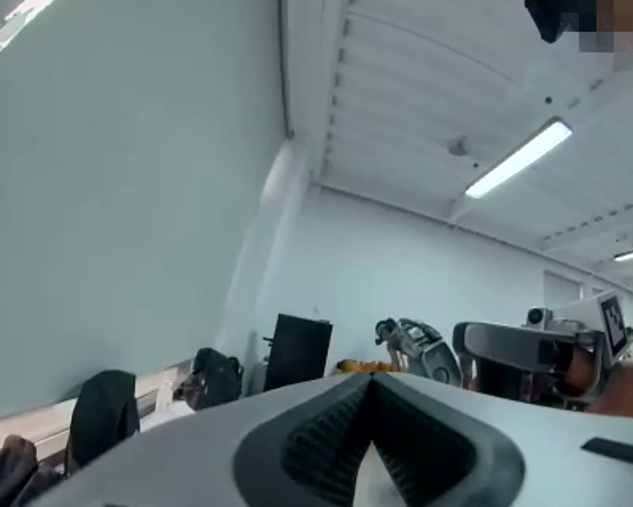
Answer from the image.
- How far is the point at (279, 359) from me, looking through this camera? Report lengths in m.
- The depth is 1.72 meters.
- I'm trying to tell which is farther from the camera, the point at (366, 97) or the point at (344, 162).
- The point at (344, 162) is the more distant one.
- How far off is the point at (476, 282) from whoever took this picture? Report lengths in m.
- It's roughly 3.10 meters from the lens.
- What's the camera's distance to the point at (387, 197)? Report lengths in m.
- Around 3.25 meters.
- Depth to the point at (442, 302), please. Report lengths in m.
- 3.07 meters or so.
